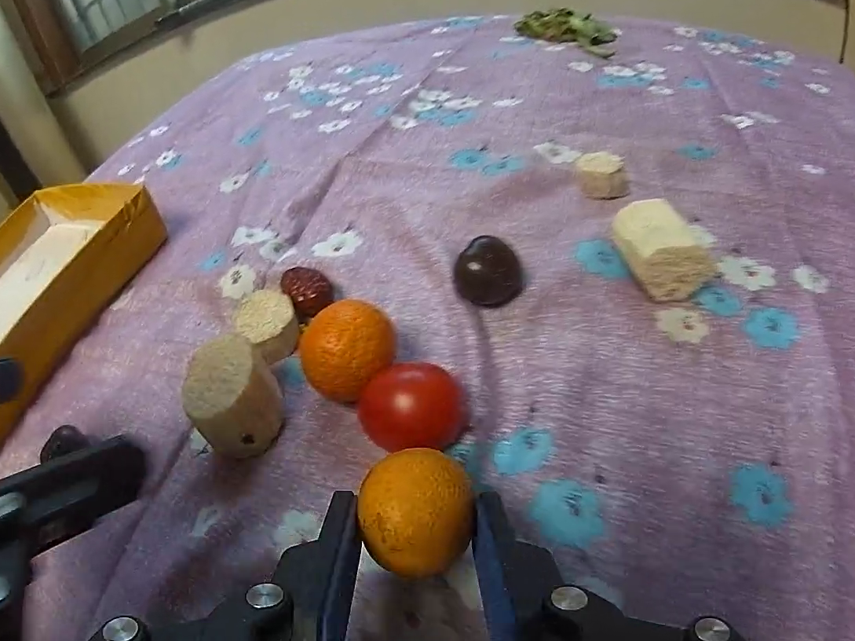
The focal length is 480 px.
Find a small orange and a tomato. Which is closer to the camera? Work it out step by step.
Small orange: pixel (416, 510), depth ≈ 10.3 cm
Tomato: pixel (412, 404), depth ≈ 13.7 cm
Compare the depths: 10.3 < 13.7
Closer to the camera: small orange
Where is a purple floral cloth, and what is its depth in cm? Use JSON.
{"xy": [778, 453], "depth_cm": 12.2}
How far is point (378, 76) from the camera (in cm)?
39.8
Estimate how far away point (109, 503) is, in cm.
9.8
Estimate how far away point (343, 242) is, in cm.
22.8
